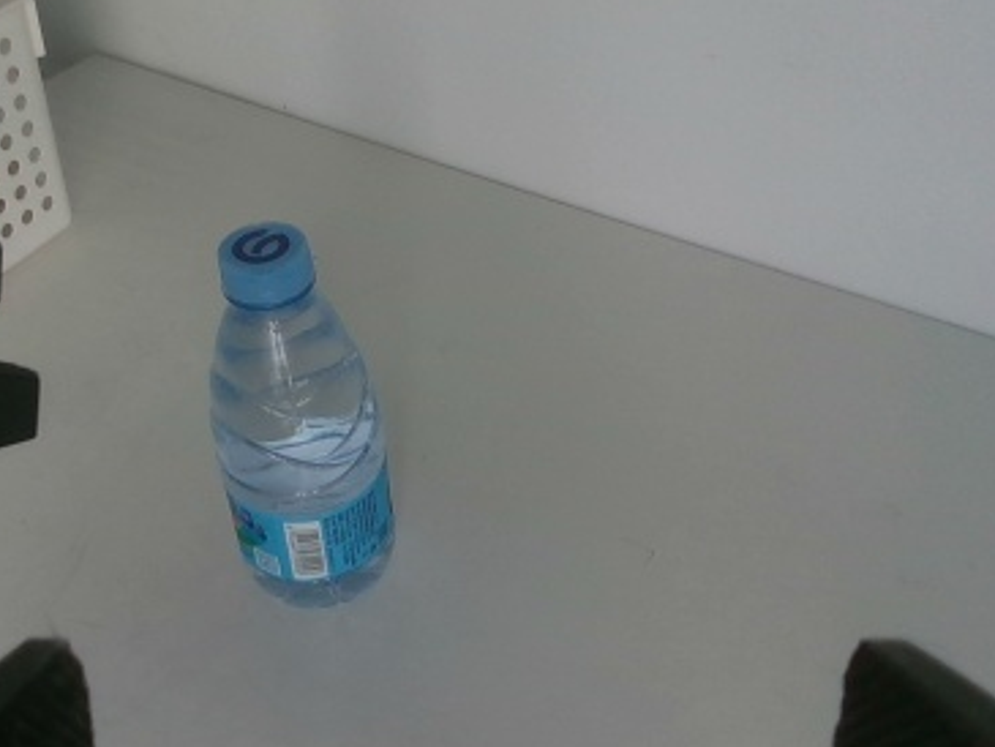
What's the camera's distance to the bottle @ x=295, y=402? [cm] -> 42.7 cm
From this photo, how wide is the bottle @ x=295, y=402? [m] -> 0.059 m
